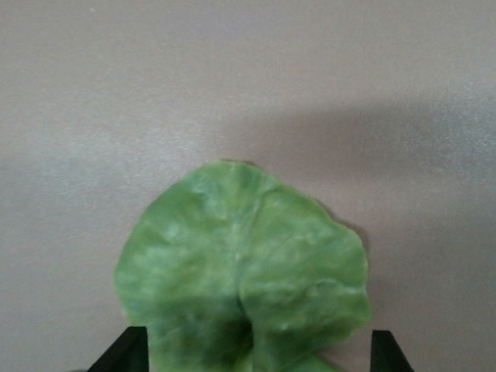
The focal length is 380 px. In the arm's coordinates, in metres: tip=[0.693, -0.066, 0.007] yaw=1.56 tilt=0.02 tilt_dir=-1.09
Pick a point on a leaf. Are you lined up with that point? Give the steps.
Leaf: pixel (247, 290)
Spot straight below the gripper: (260, 348)
Error right in the image: about -0.005 m
Error up in the image: about 0.027 m
Image right, in the arm's axes = (cos(yaw), sin(yaw)) = (cos(1.56), sin(1.56)) = (0.011, 1.000)
Image up, in the arm's axes = (-sin(yaw), cos(yaw)) = (-1.000, 0.011)
Move = error right * image right + error up * image up = -0.005 * (0.011, 1.000) + 0.027 * (-1.000, 0.011) = (-0.027, -0.005) m
Goal = tip + move = (0.693, -0.066) + (-0.027, -0.005) = (0.666, -0.071) m
Distance to move = sqrt((-0.027)^2 + (-0.005)^2) = 0.027 m
Lined up (within 0.02 m)? 0.027 >= 0.02, so no
